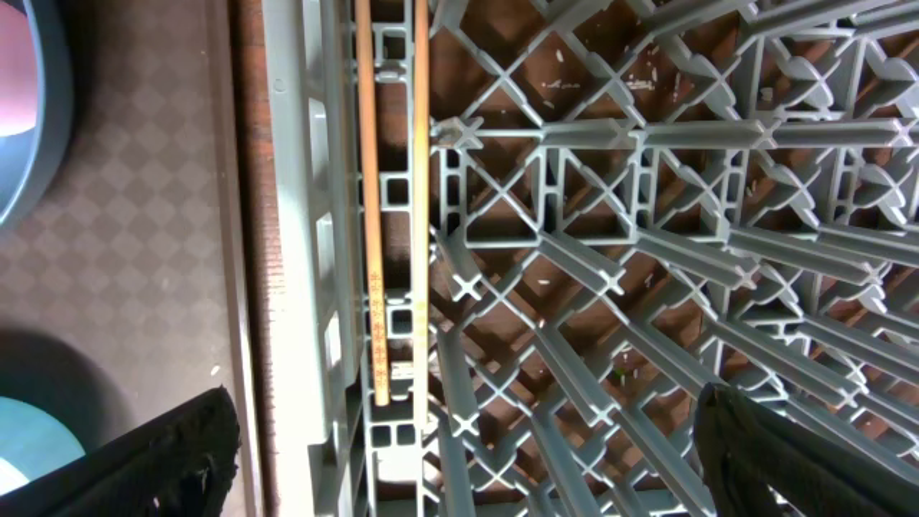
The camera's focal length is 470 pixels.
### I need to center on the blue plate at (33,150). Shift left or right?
left

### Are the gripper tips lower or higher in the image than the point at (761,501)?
higher

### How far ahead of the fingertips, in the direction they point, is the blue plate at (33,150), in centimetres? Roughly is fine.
10 centimetres

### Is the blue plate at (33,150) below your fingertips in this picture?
no

